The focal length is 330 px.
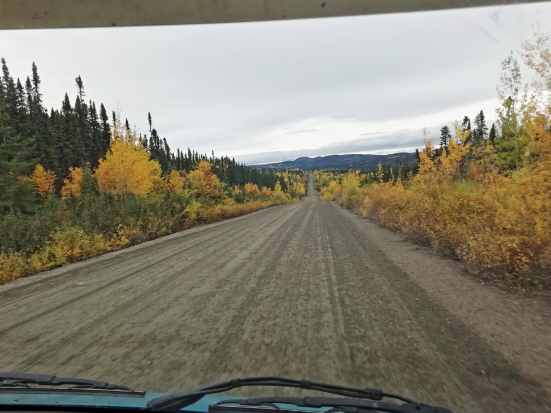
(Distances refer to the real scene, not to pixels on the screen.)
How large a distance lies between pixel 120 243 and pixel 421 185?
9.95 metres

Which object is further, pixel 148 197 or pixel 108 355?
pixel 148 197

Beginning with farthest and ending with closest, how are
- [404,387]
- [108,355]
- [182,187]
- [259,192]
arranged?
1. [259,192]
2. [182,187]
3. [108,355]
4. [404,387]

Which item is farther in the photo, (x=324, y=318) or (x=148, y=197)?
(x=148, y=197)

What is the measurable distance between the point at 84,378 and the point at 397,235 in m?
10.8

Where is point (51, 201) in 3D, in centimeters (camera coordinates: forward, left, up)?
(2062, 1418, 31)

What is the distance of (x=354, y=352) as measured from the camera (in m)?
3.16

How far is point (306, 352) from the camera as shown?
3187mm

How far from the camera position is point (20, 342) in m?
3.53

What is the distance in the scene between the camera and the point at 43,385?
210 centimetres

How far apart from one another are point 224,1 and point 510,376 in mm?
4657

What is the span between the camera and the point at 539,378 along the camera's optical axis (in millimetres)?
2678

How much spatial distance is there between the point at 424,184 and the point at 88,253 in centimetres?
1020

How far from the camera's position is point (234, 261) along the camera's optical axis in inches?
305

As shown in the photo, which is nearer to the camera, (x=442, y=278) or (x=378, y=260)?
(x=442, y=278)

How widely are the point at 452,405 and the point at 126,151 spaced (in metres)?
21.2

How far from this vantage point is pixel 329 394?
2431 millimetres

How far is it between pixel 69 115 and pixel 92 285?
5904 cm

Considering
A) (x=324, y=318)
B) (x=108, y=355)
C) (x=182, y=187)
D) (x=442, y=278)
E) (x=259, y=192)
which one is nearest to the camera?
(x=108, y=355)

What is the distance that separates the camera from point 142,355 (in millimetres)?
3164

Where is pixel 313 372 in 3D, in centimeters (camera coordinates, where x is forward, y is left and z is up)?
(278, -32, -142)

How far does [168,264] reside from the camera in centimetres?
754

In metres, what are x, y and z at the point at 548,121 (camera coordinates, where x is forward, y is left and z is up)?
(5.42, -4.54, 1.42)
